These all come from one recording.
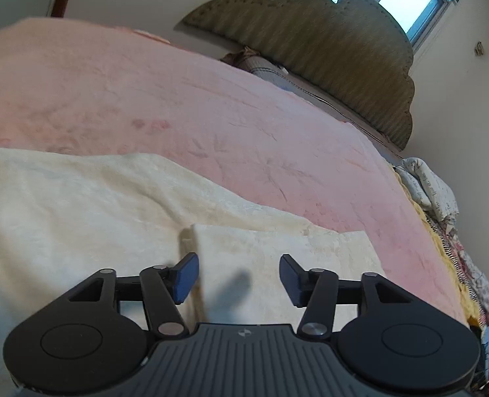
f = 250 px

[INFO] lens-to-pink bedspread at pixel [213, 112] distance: 374 mm
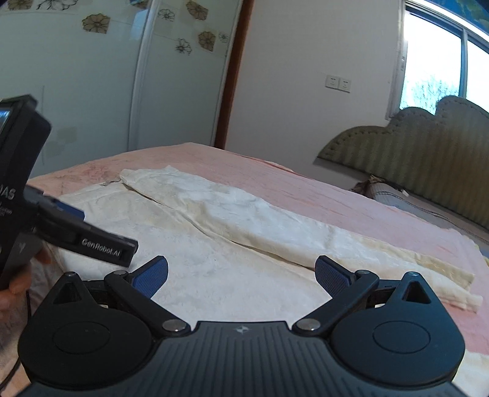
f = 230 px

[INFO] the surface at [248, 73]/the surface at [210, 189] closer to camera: the surface at [210, 189]
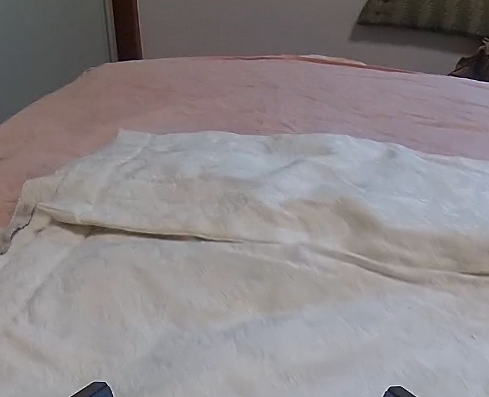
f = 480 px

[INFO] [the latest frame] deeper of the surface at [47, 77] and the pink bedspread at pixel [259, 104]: the surface at [47, 77]
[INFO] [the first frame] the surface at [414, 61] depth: 1398 mm
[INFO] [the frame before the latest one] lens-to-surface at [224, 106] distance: 1674 mm
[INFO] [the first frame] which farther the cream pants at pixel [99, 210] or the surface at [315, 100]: the surface at [315, 100]
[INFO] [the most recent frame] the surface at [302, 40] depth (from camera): 1519 mm
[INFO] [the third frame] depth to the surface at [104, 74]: 684 mm
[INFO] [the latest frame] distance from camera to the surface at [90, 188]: 351 mm
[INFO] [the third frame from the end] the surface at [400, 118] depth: 1801 mm
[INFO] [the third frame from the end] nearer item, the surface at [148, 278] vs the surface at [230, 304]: the surface at [148, 278]
